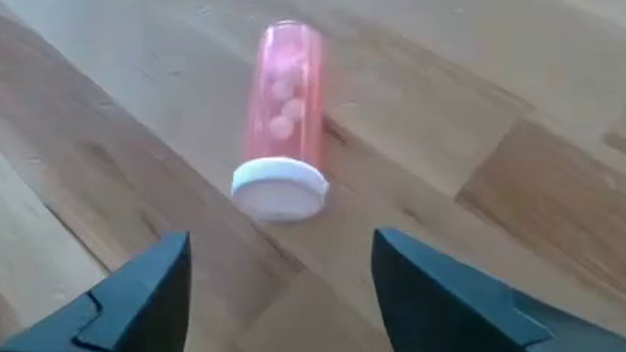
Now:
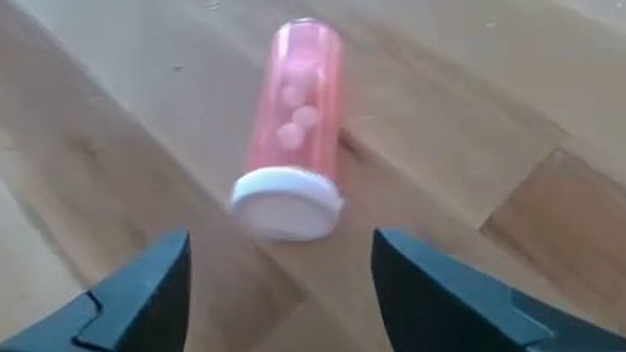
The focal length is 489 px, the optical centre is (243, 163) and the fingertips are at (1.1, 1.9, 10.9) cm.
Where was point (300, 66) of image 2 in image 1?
[286, 64]
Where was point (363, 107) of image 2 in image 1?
[344, 95]
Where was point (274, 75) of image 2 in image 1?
[263, 74]
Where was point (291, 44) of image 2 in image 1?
[276, 45]
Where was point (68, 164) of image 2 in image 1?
[84, 168]
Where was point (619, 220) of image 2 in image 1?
[577, 180]
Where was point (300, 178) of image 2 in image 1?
[291, 166]
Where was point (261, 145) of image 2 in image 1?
[254, 136]
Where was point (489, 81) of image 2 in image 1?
[461, 64]
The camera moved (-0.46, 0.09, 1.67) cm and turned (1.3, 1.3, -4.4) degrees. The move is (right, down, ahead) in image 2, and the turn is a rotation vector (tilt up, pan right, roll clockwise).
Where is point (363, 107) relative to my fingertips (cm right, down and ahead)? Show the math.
Match in image 1: (344, 95)
Lens distortion: small
Corrected for the turn = (344, 95) rotated by (-1.3, -1.3, 4.4) degrees = (337, 114)
Parallax in x = 337 − 363 = -26 px
Pixels from centre = 337 − 243 = 94 px
Depth = (focal length × move right − pixels from centre × move ahead) / parallax = (489 × (-0.46) − 94 × 1.67) / (-26) = (-224.94 − 156.98) / (-26) = -381.92 / (-26) = 14.7 cm
Right of the camera = (x − centre x) × depth / focal length = (363 − 243) × 14.7 / 489 = 3.6 cm
Down from the camera = (y − centre y) × depth / focal length = (107 − 163) × 14.7 / 489 = -1.7 cm
Offset = (right, down, depth) − fingertips = (3.6, -1.7, 14.7) − (1.1, 1.9, 10.9) = (2.5, -3.6, 3.8) cm
Between the fingers? no
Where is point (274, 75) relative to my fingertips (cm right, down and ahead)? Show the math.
Match in image 1: (263, 74)
Lens distortion: small
Corrected for the turn = (263, 74) rotated by (-1.3, -1.3, 4.4) degrees = (258, 87)
Parallax in x = 258 − 274 = -16 px
Pixels from centre = 258 − 243 = 15 px
Depth = (focal length × move right − pixels from centre × move ahead) / parallax = (489 × (-0.46) − 15 × 1.67) / (-16) = (-224.94 − 25.05) / (-16) = -249.99 / (-16) = 15.6 cm
Right of the camera = (x − centre x) × depth / focal length = (274 − 243) × 15.6 / 489 = 1.0 cm
Down from the camera = (y − centre y) × depth / focal length = (75 − 163) × 15.6 / 489 = -2.8 cm
Offset = (right, down, depth) − fingertips = (1.0, -2.8, 15.6) − (1.1, 1.9, 10.9) = (-0.1, -4.7, 4.7) cm
Between the fingers? no
